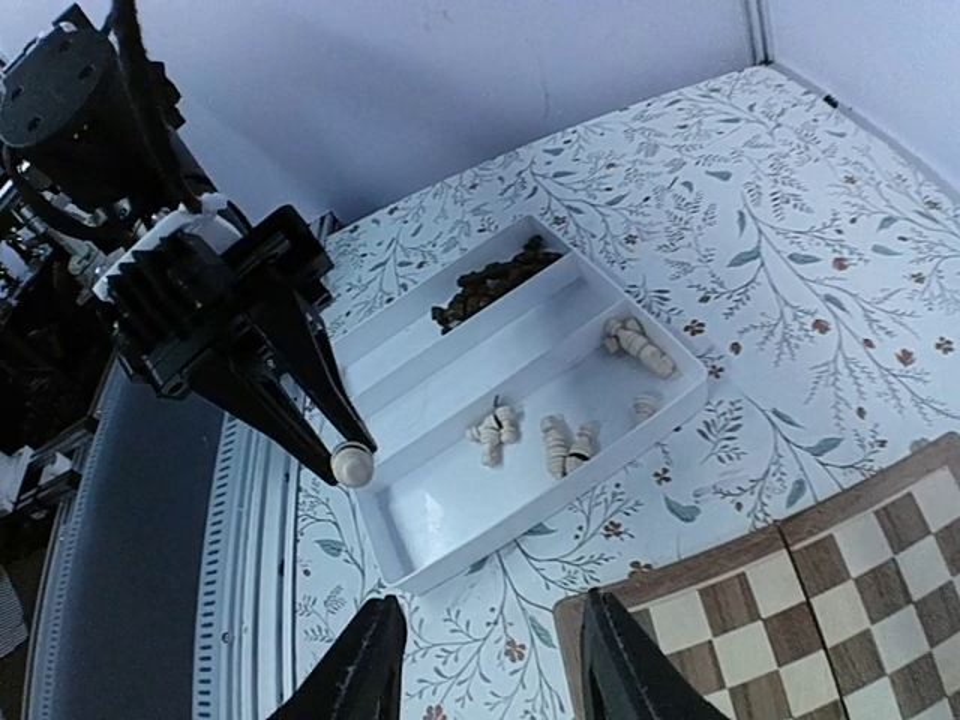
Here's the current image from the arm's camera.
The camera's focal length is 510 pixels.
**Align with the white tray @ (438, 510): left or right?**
left

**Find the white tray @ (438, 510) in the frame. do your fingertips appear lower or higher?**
lower

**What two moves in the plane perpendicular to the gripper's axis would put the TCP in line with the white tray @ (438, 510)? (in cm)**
3.3 cm left, 18.1 cm down

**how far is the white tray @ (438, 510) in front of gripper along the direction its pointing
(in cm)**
23.1 cm

